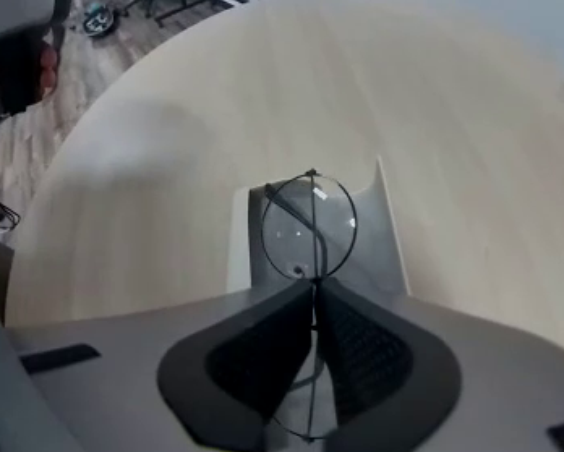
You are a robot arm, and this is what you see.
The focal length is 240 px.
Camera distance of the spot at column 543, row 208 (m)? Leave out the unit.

0.150

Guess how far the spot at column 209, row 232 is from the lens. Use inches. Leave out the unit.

6.6

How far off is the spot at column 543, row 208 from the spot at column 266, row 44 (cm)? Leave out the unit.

34.5

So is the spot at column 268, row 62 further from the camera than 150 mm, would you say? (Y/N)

Y

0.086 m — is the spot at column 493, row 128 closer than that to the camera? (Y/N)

N

